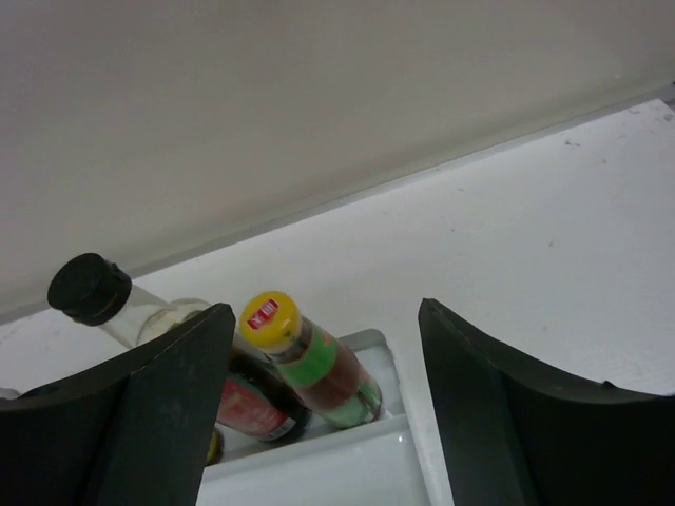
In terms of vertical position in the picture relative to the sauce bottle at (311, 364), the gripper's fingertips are further up.
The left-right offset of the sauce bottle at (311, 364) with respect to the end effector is 11 millimeters to the left.
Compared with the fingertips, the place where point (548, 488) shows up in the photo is lower.
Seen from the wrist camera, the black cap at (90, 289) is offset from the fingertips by 108 millimeters to the left.
